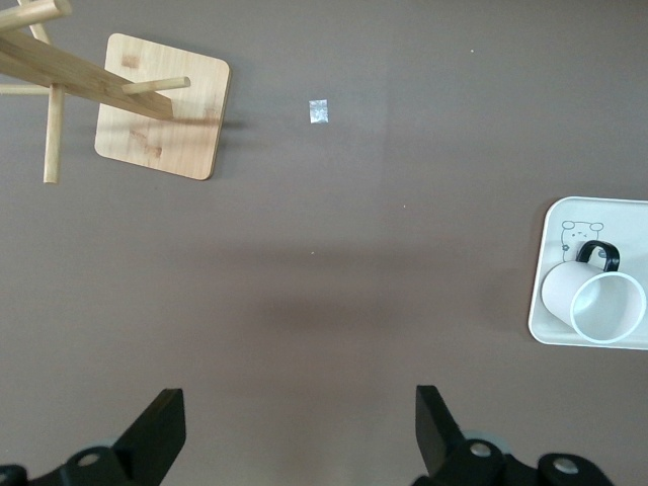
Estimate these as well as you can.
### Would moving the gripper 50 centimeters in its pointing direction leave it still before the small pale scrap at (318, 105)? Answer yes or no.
no

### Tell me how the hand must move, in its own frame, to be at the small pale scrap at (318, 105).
left 0.2 centimeters, then up 22.0 centimeters, then forward 38.4 centimeters

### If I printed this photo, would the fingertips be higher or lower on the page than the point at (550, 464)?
higher

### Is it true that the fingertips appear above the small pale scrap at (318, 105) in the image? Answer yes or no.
no

